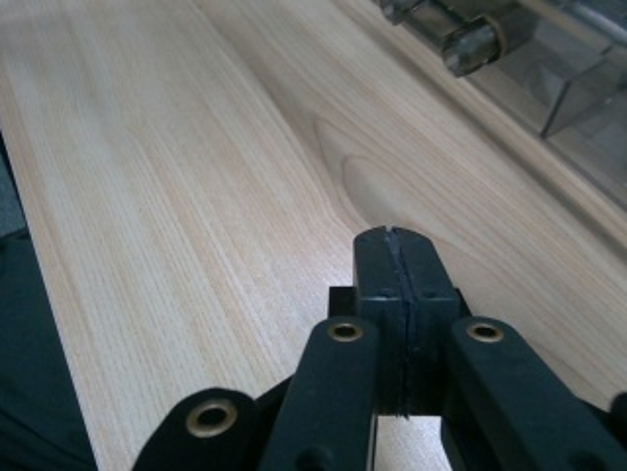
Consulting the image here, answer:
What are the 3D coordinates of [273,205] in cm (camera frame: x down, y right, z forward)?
(-1.2, -1.6, 17.7)

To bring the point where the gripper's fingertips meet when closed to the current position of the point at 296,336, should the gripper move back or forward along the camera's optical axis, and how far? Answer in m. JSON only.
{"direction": "forward", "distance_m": 0.037}

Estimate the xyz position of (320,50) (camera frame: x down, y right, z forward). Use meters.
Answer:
(-0.098, 0.004, 0.226)

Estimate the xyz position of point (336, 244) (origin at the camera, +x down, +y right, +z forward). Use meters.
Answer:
(0.003, 0.009, 0.165)

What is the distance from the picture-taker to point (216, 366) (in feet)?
0.477

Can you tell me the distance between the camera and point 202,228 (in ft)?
0.571

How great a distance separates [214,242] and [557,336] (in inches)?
5.10

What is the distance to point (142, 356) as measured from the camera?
15.0cm

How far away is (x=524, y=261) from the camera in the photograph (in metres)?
0.153

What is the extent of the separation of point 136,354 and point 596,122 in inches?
7.97

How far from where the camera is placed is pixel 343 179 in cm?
18.0

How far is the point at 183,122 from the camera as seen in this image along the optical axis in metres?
0.206

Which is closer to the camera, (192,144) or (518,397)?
(518,397)

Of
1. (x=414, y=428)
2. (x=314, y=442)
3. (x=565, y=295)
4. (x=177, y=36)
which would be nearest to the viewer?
(x=314, y=442)

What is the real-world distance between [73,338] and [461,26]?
0.157m

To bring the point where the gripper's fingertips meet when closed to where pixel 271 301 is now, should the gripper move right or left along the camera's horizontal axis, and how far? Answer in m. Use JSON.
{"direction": "left", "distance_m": 0.034}

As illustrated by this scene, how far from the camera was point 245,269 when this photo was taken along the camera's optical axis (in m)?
0.163

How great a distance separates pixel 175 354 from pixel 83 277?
1.97 inches

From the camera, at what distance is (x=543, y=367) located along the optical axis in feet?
0.193

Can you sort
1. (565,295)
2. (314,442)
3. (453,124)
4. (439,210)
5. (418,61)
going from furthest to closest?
(418,61) > (453,124) > (439,210) > (565,295) > (314,442)

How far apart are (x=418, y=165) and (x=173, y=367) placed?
12.3cm

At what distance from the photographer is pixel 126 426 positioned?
0.454 ft

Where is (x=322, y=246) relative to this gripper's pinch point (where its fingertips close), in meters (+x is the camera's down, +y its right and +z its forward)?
(-0.002, -0.015, 0.054)

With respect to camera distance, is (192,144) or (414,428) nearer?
(414,428)

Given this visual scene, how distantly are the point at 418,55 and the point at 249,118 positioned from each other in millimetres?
94

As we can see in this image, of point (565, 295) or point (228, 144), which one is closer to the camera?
point (565, 295)

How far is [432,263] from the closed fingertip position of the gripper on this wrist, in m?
0.023
